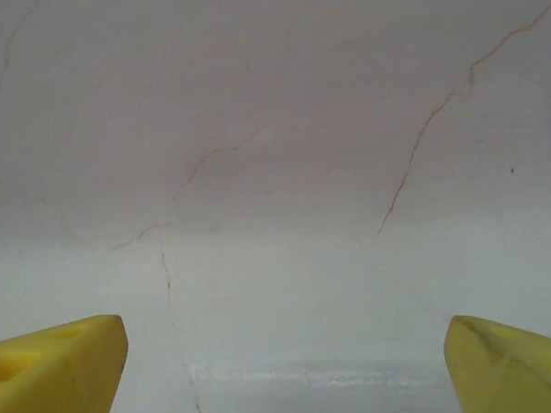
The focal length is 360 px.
Of point 24,325 and point 265,364, nearest the camera position is point 265,364.
Looking through the camera, point 114,121 is about 21.9 centimeters away.
Point 283,55 is at a depth of 18.6 centimeters.
Point 522,228 has a depth from the camera of 15.5 centimeters.
In camera coordinates, point 95,225 has a depth of 22.5 centimeters.
From where the picture was taken, point 481,10 is about 15.8 centimeters away.
